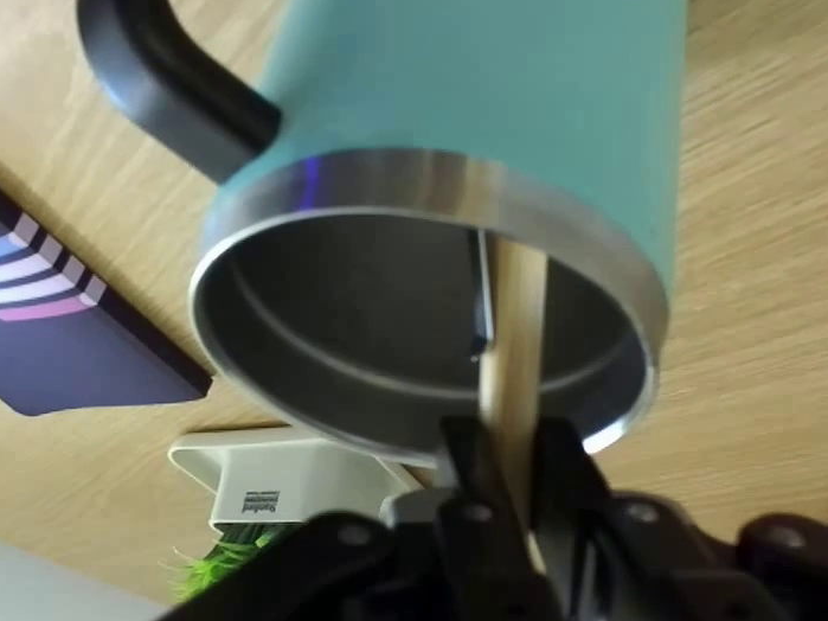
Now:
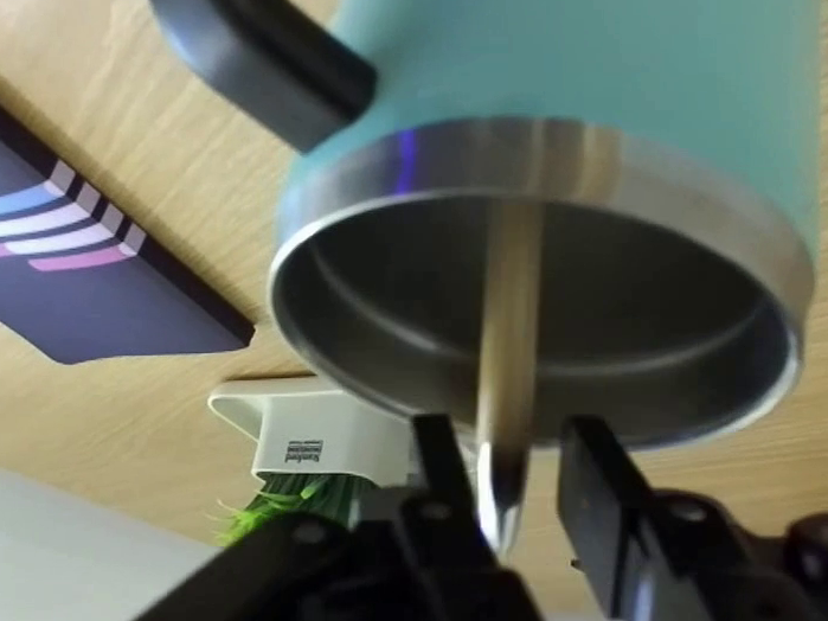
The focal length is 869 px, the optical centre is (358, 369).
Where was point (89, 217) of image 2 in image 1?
[51, 268]
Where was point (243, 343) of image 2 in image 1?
[201, 393]
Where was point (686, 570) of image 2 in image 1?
on the gripper
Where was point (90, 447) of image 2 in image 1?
[53, 504]
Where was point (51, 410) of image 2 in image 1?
[15, 466]
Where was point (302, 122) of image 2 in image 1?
[218, 157]
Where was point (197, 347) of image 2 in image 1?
[157, 398]
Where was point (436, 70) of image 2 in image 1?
[333, 112]
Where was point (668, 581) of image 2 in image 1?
on the gripper
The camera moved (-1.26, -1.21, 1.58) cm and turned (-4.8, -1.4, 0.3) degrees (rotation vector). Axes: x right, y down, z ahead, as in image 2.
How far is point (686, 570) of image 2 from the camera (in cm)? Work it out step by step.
Same point in image 1: it moves with the camera, so can't triangulate
Depth by eye ≈ 10.8 cm
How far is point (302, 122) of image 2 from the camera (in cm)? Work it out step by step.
Same point in image 1: (218, 157)
Lens distortion: small
Corrected for the turn = (218, 157) rotated by (4.8, 1.4, -0.3) degrees = (235, 80)
Parallax in x = 235 − 302 = -67 px
Pixels from centre = 235 − 358 = -123 px
Depth = (focal length × move right − pixels from centre × move ahead) / parallax = (869 × (-1.26) − (-123) × 1.58) / (-67) = (-1094.94 − (-194.34)) / (-67) = -900.6 / (-67) = 13.4 cm
